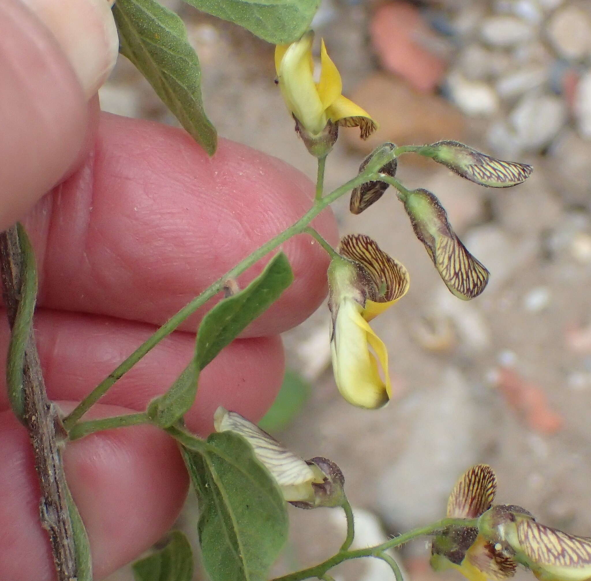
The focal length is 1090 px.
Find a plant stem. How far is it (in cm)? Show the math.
Pixel: (208, 295)
Edges: (64, 418), (362, 172)
Size in pixels = √((362 - 64)² + (418 - 172)²) = 386 px
Real size ≈ 3.3 cm
Distance from the camera = focal length · real size / size in pixels = 1090 · 3.3 / 386 = 9.3 cm
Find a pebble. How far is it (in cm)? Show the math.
Pixel: (408, 124)
Edges: (347, 95), (464, 125)
Size in pixels = √((464 - 347)² + (125 - 95)²) = 121 px
Real size ≈ 2.3 cm
Distance from the camera = focal length · real size / size in pixels = 1090 · 2.3 / 121 = 20.7 cm
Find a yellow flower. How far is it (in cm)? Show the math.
Pixel: (353, 314)
Edges: (360, 406), (364, 235)
Size in pixels = √((364 - 360)² + (406 - 235)²) = 171 px
Real size ≈ 1.5 cm
Distance from the camera = focal length · real size / size in pixels = 1090 · 1.5 / 171 = 9.6 cm
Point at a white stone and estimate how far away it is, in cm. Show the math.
Pixel: (538, 120)
Edges: (518, 139), (559, 99)
Size in pixels = √((559 - 518)² + (139 - 99)²) = 57 px
Real size ≈ 1.1 cm
Distance from the camera = focal length · real size / size in pixels = 1090 · 1.1 / 57 = 21.0 cm
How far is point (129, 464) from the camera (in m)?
0.112
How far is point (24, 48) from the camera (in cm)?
8.2
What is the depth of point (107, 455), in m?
0.111
